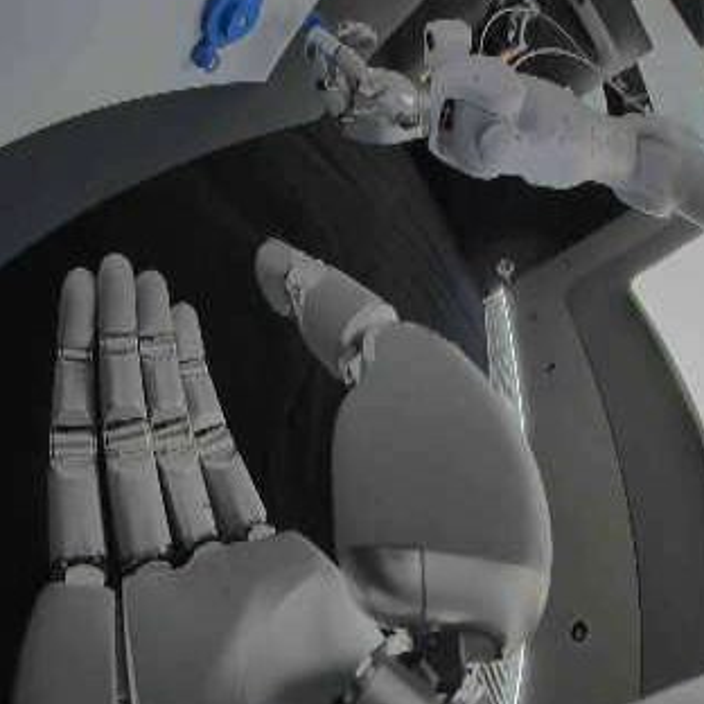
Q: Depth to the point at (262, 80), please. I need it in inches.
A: The depth is 13 in.
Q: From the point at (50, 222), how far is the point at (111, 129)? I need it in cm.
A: I'd say 9 cm.
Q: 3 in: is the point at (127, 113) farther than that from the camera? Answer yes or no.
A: Yes
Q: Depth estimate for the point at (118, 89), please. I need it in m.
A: I'd say 0.15 m.
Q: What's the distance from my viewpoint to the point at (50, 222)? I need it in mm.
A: That's 174 mm.
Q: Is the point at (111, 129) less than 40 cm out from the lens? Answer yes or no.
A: Yes
